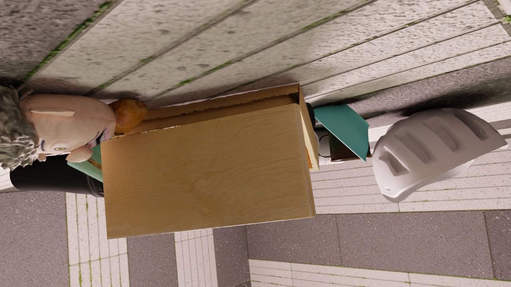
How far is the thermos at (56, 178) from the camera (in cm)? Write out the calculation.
Opposite edges: (9, 175), (102, 183)
Physical size across the line of sight ≈ 20.0 cm
Size in the image = √((102 - 9)² + (183 - 175)²) = 93 px
Focal length ≈ 370 px
Distance = focal length × physical size / size in the image = 370 × 20.0 / 93 = 79.6 cm
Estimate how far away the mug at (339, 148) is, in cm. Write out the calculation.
Opposite edges: (317, 139), (371, 156)
Physical size across the line of sight ≈ 12.1 cm
Size in the image = √((371 - 317)² + (156 - 139)²) = 57 px
Distance = focal length × physical size / size in the image = 370 × 12.1 / 57 = 78.5 cm
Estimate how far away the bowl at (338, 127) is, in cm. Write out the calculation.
Opposite edges: (314, 109), (367, 154)
Physical size across the line of sight ≈ 11.0 cm
Size in the image = √((367 - 314)² + (154 - 109)²) = 70 px
Distance = focal length × physical size / size in the image = 370 × 11.0 / 70 = 58.1 cm
